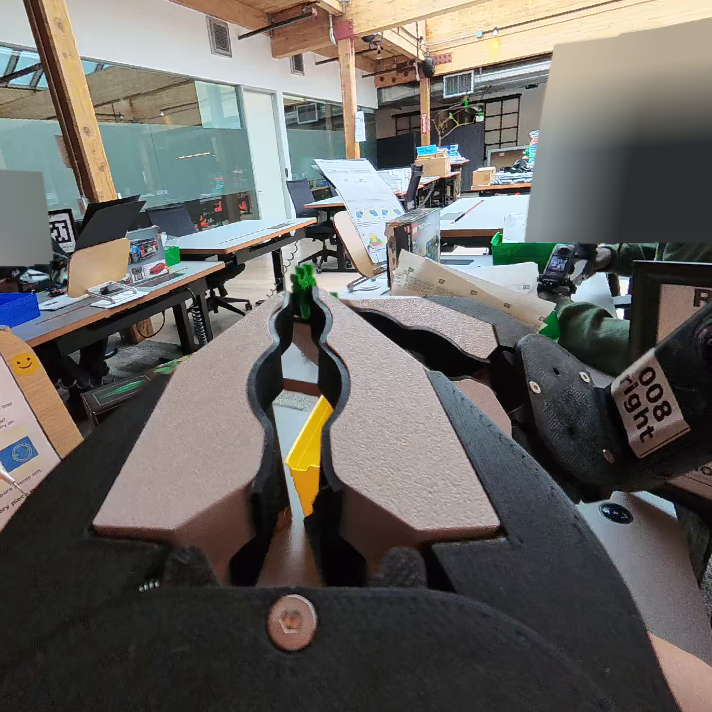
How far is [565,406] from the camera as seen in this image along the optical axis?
202 mm

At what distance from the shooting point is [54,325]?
5.046 ft

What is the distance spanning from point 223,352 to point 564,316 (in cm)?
89.5

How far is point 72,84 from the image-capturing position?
2397 mm

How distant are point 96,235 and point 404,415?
1.947 metres

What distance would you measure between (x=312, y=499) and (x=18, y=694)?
1.807 ft

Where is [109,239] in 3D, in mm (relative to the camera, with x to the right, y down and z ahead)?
(-1111, -523, 1720)

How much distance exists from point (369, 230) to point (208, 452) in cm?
139.0

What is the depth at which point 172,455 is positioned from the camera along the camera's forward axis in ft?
0.241

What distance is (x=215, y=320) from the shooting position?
3.474m

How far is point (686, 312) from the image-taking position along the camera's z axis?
19.37 inches

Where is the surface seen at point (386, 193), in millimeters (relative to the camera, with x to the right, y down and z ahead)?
(100, -602, 1535)

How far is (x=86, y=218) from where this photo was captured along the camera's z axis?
4.839 ft

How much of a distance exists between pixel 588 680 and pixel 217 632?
4.2cm

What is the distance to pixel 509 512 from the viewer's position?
0.072 metres

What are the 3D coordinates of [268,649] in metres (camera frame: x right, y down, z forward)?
(-0.011, 0.034, 0.049)

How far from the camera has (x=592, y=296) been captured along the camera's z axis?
1001 mm
